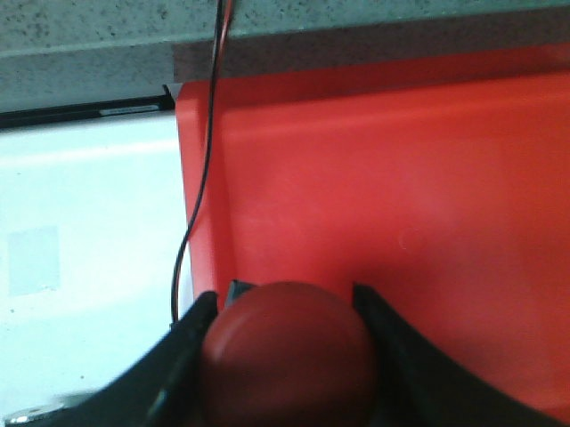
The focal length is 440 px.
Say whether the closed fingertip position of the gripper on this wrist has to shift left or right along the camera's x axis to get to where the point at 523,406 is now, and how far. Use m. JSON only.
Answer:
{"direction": "right", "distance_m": 0.032}

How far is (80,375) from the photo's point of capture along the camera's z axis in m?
0.259

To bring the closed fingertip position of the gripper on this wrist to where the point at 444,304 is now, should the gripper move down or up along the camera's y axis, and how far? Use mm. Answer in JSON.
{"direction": "down", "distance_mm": 32}

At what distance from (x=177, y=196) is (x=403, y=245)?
0.152 metres

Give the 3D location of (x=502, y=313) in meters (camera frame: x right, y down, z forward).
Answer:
(0.139, 0.069, 0.278)

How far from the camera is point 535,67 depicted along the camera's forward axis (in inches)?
12.09

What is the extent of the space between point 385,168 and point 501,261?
96 mm

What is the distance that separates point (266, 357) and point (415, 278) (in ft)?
0.706

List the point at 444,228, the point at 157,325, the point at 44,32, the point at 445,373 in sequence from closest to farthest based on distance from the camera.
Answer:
the point at 445,373 < the point at 44,32 < the point at 157,325 < the point at 444,228

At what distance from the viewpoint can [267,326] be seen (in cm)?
9.0

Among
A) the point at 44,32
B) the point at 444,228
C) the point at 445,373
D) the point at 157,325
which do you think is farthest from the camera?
the point at 444,228

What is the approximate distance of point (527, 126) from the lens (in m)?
0.310

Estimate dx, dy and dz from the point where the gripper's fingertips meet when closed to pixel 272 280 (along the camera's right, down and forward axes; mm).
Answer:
(-9, 17, 161)

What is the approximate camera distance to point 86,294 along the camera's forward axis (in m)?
0.272

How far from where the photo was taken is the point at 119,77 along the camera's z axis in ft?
0.770

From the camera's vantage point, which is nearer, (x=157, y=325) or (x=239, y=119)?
(x=157, y=325)

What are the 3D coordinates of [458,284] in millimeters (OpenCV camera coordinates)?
(113, 52, 282)

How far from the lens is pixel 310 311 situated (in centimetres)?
9.2

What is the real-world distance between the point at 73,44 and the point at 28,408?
20.4 cm

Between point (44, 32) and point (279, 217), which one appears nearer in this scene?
point (44, 32)

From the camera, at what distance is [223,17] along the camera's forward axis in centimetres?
21.2

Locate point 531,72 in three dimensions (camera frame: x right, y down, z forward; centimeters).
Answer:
(17.7, -9.3, 31.4)

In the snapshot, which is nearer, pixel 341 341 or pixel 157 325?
pixel 341 341

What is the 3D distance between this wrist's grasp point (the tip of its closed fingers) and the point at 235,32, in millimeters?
152

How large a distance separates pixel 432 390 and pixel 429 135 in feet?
0.858

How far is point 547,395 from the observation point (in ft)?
0.873

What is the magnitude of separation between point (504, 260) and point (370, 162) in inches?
4.20
